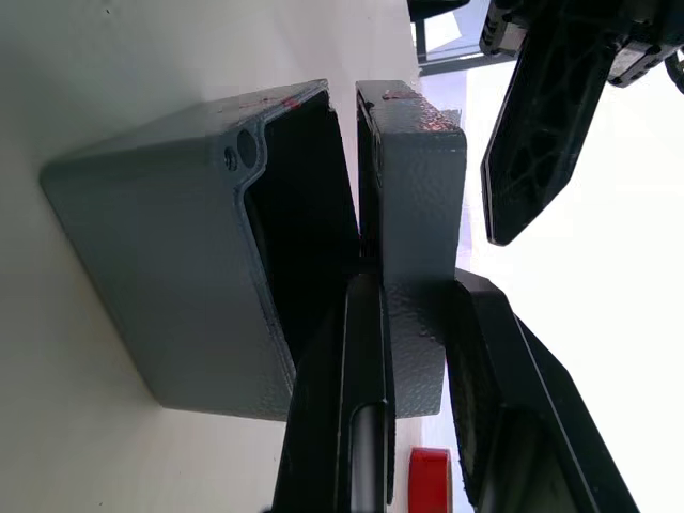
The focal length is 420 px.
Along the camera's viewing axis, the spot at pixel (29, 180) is 3 inches out.
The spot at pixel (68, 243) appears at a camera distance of 4 inches.
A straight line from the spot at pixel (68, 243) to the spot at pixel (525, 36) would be 6 inches long.
